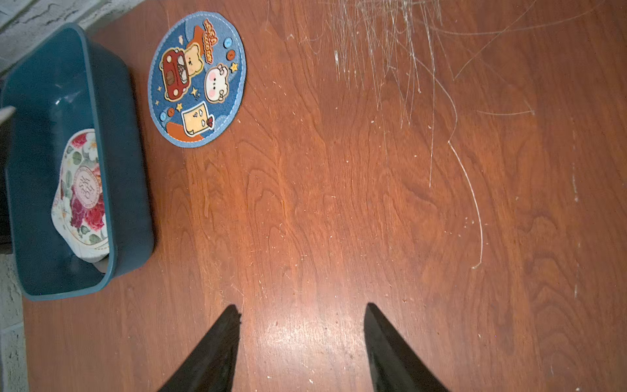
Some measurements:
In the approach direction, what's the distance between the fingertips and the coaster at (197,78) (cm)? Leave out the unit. 28
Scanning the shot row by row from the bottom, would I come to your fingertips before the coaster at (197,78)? yes
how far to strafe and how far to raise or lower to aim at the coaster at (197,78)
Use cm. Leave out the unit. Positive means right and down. (-15, -8)
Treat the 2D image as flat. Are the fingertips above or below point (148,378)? above
